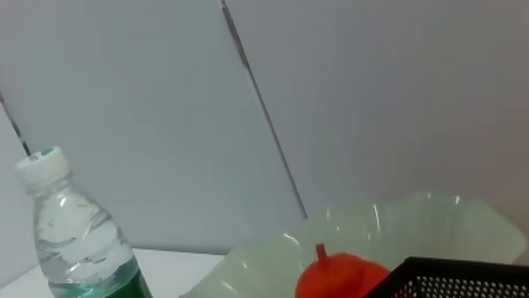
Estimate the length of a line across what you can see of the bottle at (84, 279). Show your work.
True size: about 5.8 cm
Opposite edges: (53, 295), (134, 255)
Size in pixels = sqrt((134 - 53)^2 + (295 - 255)^2) = 90 px
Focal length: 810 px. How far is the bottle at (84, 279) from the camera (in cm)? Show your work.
Distance from the camera = focal length * true size / size in pixels = 810 * 5.8 / 90 = 52.2 cm
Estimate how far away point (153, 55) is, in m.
0.68
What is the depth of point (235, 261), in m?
0.57
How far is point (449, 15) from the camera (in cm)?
46.3
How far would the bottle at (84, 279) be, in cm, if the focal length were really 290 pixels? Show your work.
Distance from the camera = focal length * true size / size in pixels = 290 * 5.8 / 90 = 18.7 cm
